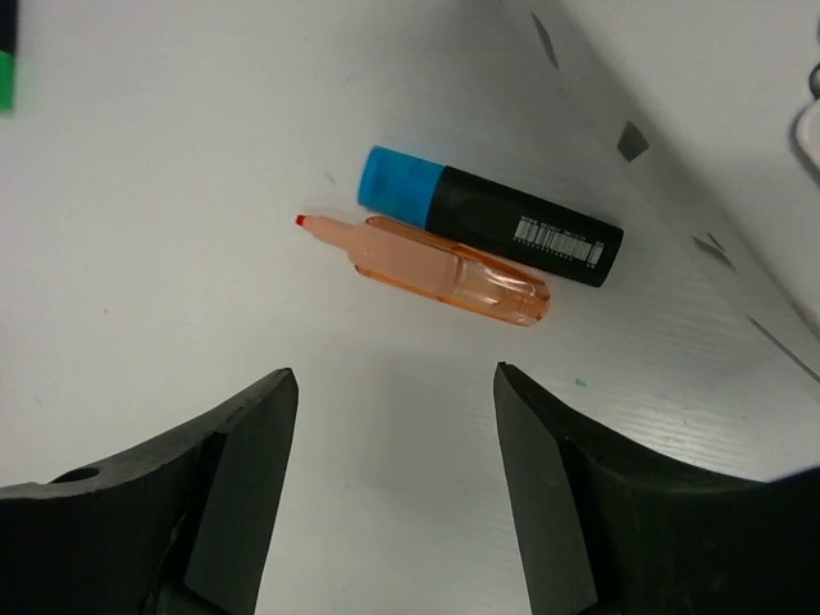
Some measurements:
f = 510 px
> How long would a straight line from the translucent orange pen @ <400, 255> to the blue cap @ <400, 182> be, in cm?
3 centimeters
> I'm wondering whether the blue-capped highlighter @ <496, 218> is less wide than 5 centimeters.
yes
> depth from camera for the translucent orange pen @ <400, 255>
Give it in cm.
21 centimeters
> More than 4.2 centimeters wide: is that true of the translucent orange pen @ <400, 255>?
no
